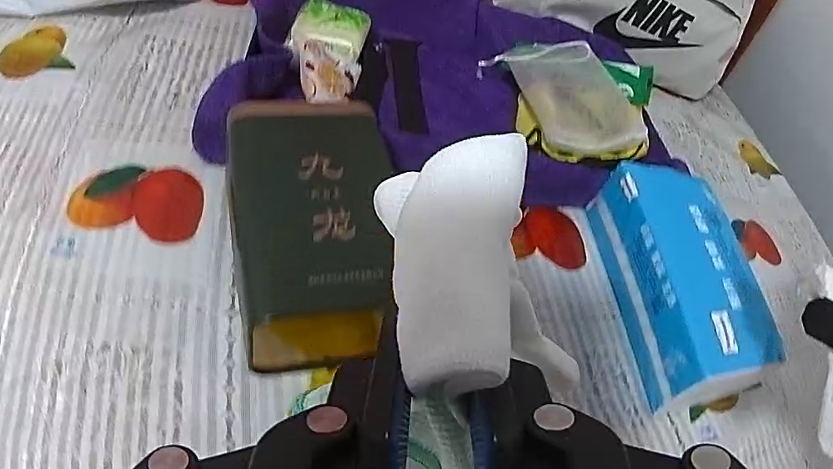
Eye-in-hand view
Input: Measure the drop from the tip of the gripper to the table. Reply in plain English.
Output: The drop is 12 cm.
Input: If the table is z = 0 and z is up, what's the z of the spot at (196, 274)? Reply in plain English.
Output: Its height is 0 cm.
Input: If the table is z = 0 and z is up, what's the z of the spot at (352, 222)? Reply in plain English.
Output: Its height is 6 cm.
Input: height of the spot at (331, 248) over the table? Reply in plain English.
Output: Its height is 6 cm.
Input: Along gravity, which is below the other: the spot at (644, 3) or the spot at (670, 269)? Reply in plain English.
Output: It's the spot at (670, 269).
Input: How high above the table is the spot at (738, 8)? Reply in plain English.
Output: Its height is 12 cm.
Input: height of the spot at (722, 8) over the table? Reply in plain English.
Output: Its height is 11 cm.
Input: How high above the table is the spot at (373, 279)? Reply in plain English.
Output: It's 6 cm up.
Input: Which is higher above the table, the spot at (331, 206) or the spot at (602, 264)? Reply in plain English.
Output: It's the spot at (331, 206).
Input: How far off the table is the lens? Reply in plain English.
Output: The camera is at 23 cm.
